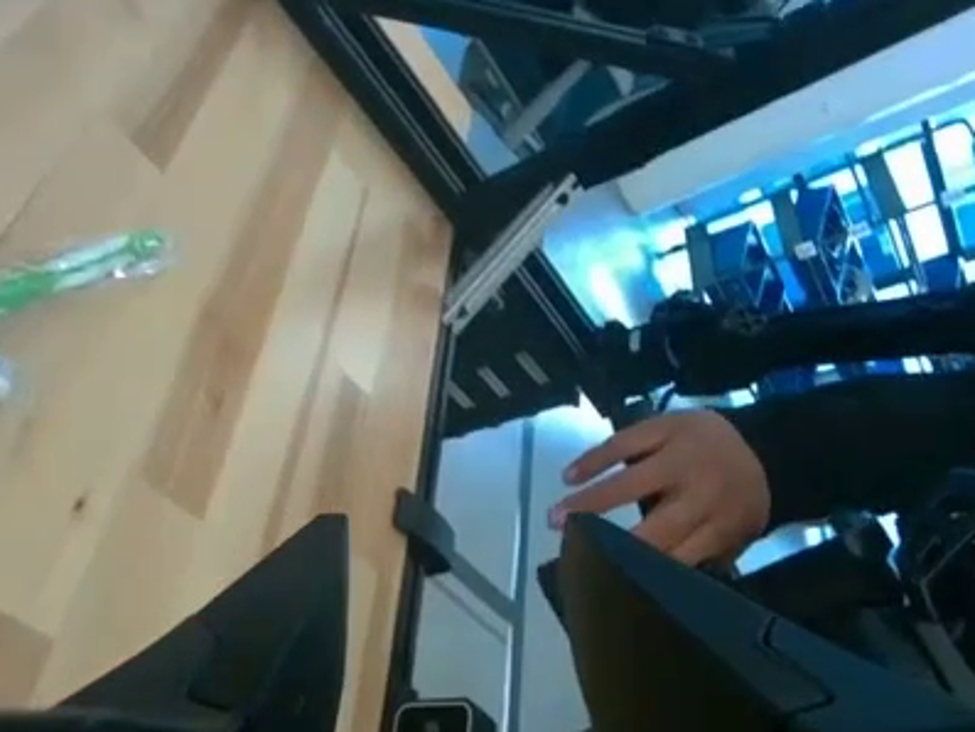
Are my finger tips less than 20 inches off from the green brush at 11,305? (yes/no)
Yes
